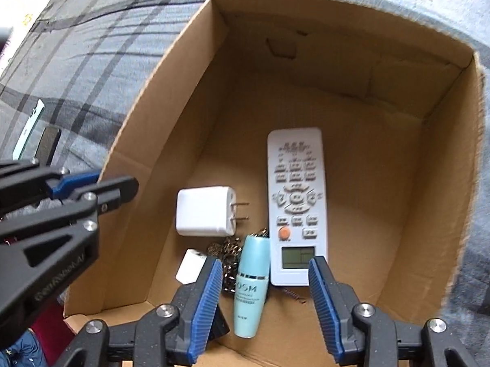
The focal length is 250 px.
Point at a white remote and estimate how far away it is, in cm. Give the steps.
Pixel: (296, 167)
Endpoints: (294, 129), (299, 285)
Apparent size = sqrt((299 - 294)^2 + (285 - 129)^2) = 156 px
Actual size ≈ 13.1 cm
Depth = focal length * actual size / apparent size = 250 * 13.1 / 156 = 21.0 cm
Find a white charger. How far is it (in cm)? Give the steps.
Pixel: (204, 210)
Endpoints: (176, 210), (235, 211)
Apparent size = sqrt((235 - 176)^2 + (211 - 210)^2) = 59 px
Actual size ≈ 5.3 cm
Depth = focal length * actual size / apparent size = 250 * 5.3 / 59 = 22.5 cm
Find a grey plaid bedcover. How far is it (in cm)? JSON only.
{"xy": [89, 89], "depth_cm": 32.7}
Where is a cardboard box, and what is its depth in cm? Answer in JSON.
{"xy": [391, 91], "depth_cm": 19.4}
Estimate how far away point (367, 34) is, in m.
0.145
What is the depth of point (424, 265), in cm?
12.6
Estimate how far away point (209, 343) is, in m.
0.205
